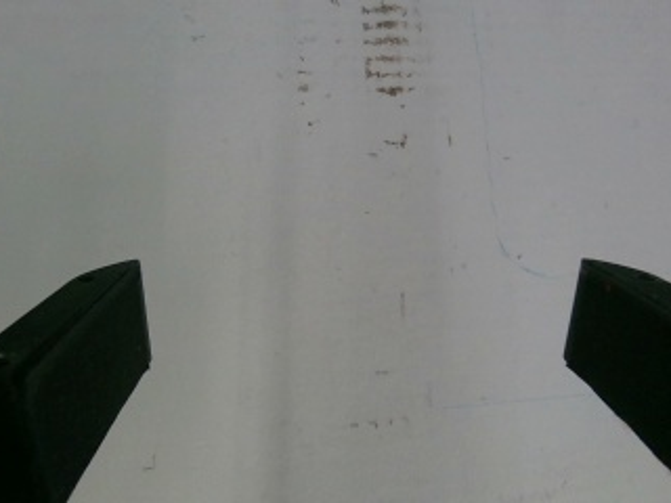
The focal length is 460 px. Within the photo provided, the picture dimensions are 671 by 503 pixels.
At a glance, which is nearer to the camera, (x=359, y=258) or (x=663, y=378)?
(x=663, y=378)

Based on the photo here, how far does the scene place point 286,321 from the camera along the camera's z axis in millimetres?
250

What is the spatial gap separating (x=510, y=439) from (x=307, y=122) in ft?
0.72

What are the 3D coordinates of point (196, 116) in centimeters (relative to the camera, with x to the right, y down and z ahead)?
(-8.0, -7.7, 25.6)

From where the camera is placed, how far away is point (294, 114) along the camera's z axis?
268mm

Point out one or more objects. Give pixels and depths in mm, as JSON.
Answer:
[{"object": "white sheet", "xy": [292, 273], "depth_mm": 254}]

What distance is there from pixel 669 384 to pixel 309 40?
26.1cm

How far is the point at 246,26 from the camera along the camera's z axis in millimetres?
270

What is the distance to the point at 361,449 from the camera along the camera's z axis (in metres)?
0.25

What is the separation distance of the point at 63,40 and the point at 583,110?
12.83 inches

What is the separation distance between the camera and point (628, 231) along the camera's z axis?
1.000 feet

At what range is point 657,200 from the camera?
1.028 ft

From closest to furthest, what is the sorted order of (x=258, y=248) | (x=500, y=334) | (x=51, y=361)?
(x=51, y=361) < (x=258, y=248) < (x=500, y=334)

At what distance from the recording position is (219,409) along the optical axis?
23.6 cm

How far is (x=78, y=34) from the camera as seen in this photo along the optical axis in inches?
9.79

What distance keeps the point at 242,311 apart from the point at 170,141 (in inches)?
4.06

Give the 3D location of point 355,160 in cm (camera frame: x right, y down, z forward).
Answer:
(1.1, -5.4, 27.2)
